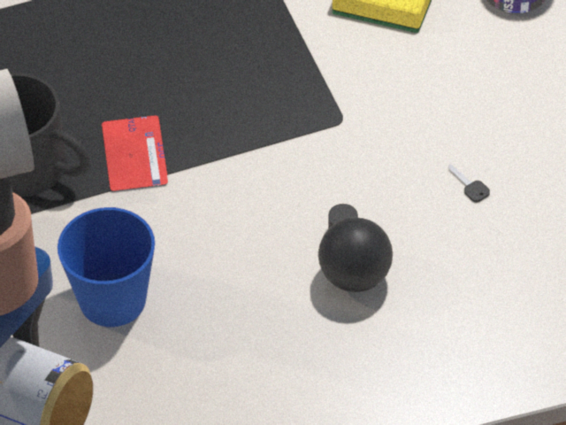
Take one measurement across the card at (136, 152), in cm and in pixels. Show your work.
Real size ≈ 5.4 cm
Edges: (106, 156), (163, 149)
Size in pixels = sqrt((163 - 106)^2 + (156 - 149)^2) = 57 px
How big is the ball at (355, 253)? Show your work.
Real size ≈ 6.6 cm
Edges: (355, 217), (355, 291)
Size in pixels = 291 - 217 = 74 px
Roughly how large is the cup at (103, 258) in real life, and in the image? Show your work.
Real size ≈ 10.4 cm
Edges: (93, 322), (112, 207)
Size in pixels = sqrt((112 - 93)^2 + (322 - 207)^2) = 117 px
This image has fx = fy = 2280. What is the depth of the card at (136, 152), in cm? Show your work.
Depth = focal length * real size / size in pixels = 2280 * 5.4 / 57 = 216.0 cm
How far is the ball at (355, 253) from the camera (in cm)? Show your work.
Depth = focal length * real size / size in pixels = 2280 * 6.6 / 74 = 203.4 cm
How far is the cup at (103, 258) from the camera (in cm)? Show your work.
Depth = focal length * real size / size in pixels = 2280 * 10.4 / 117 = 202.7 cm
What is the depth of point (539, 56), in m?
2.219
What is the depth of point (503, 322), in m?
2.016
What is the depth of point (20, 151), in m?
1.443
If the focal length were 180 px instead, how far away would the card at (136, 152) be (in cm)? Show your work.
Depth = focal length * real size / size in pixels = 180 * 5.4 / 57 = 17.1 cm
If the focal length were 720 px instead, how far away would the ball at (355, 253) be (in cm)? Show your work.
Depth = focal length * real size / size in pixels = 720 * 6.6 / 74 = 64.2 cm
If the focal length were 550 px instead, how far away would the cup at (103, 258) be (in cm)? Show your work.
Depth = focal length * real size / size in pixels = 550 * 10.4 / 117 = 48.9 cm
